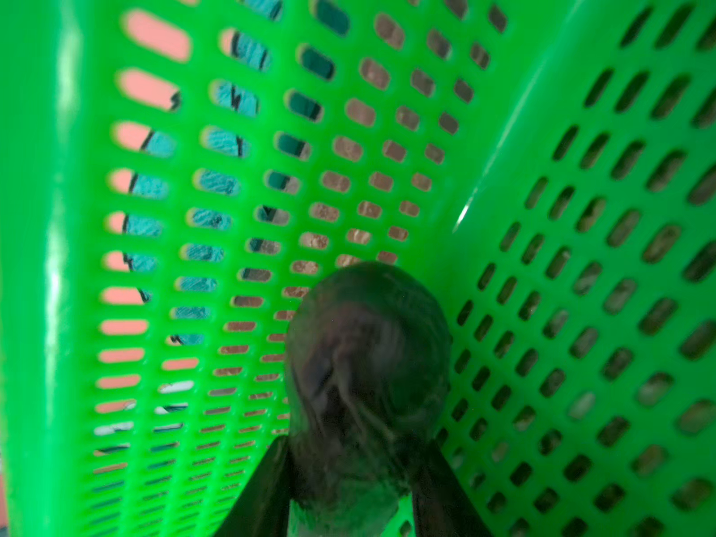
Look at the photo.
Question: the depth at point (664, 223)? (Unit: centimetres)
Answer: Around 7 cm.

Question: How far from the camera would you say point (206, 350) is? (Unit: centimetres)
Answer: Its depth is about 9 cm.

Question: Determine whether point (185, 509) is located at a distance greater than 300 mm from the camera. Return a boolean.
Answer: False

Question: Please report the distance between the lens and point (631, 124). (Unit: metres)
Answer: The depth is 0.07 m.

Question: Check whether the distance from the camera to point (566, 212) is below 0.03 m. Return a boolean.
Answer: False

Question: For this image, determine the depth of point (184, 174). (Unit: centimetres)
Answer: It's about 7 cm away.

